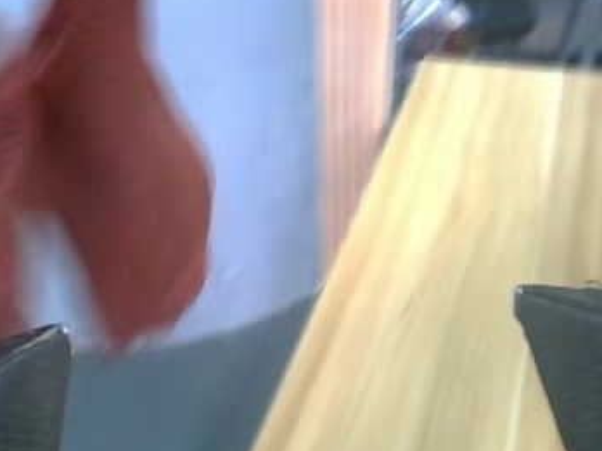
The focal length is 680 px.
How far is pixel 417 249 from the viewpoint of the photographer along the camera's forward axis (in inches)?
13.72

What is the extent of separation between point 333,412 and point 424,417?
0.124 feet

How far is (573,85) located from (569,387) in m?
0.407

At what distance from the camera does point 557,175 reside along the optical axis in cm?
39.1

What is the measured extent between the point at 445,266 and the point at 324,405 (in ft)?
0.318

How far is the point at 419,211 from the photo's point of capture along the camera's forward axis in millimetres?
371

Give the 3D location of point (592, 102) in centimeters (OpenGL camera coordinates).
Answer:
(18.1, 7.5, -44.7)

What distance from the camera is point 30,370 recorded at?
0.086 m

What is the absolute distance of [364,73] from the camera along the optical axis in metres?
0.442

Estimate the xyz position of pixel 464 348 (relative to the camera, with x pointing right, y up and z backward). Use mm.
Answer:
(73, -55, -305)

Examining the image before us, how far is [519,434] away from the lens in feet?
0.893

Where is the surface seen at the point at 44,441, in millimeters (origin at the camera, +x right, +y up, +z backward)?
(-34, -29, -86)

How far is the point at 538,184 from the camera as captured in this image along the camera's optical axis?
38.6 centimetres

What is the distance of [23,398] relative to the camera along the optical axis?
8.1cm

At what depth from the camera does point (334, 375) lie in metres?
0.297
